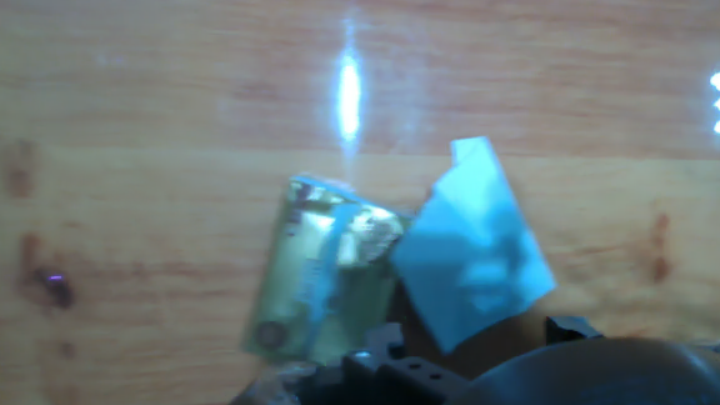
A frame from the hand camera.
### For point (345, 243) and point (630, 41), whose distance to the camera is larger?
Point (630, 41).

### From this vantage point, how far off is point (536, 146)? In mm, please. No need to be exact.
Roughly 413 millimeters.

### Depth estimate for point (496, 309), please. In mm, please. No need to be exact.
Roughly 417 millimeters.

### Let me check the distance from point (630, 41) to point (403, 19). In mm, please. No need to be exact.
Roughly 167 millimeters.

